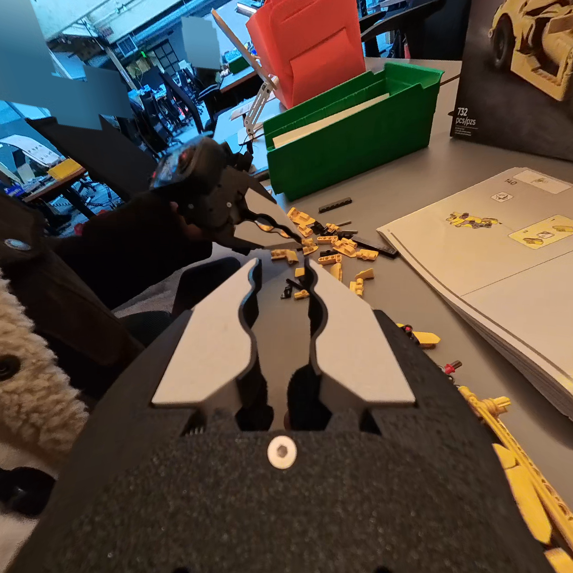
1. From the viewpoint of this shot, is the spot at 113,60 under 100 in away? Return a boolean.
False
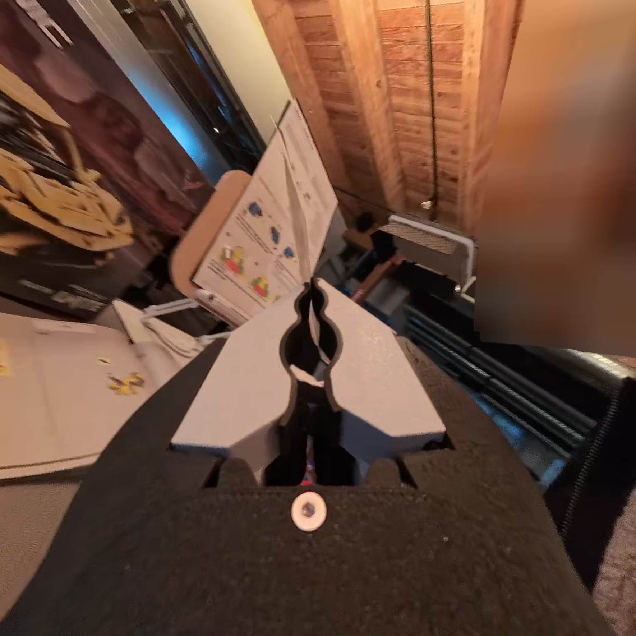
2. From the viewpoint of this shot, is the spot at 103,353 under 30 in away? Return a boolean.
True
